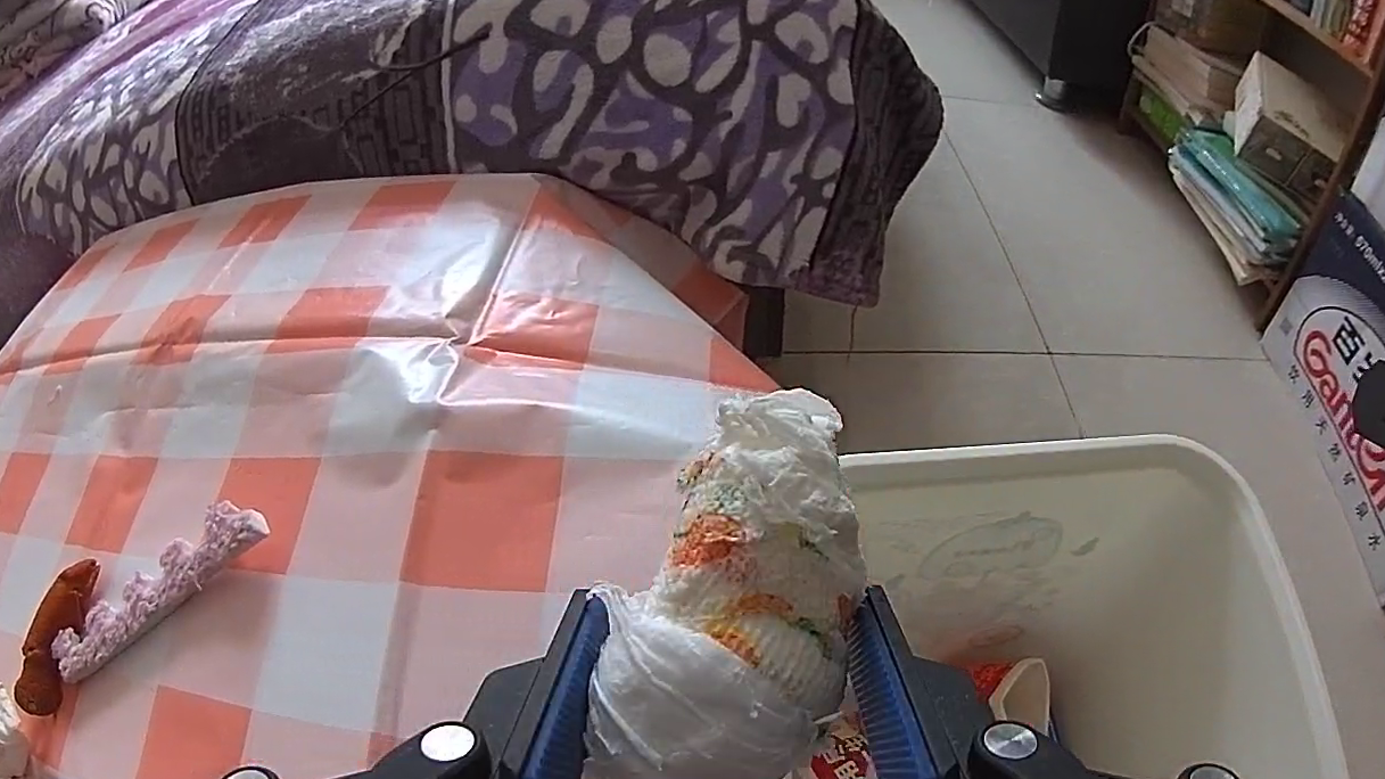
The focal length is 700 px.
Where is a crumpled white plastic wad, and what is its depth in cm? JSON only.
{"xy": [752, 583], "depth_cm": 10.0}
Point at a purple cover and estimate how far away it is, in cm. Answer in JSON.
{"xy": [511, 60], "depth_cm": 40.2}
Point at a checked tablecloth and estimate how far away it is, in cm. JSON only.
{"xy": [376, 481], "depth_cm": 25.6}
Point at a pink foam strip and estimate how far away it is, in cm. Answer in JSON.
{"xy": [159, 583], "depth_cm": 21.6}
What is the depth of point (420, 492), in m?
0.252
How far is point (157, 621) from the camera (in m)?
0.215
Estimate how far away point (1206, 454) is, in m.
0.255
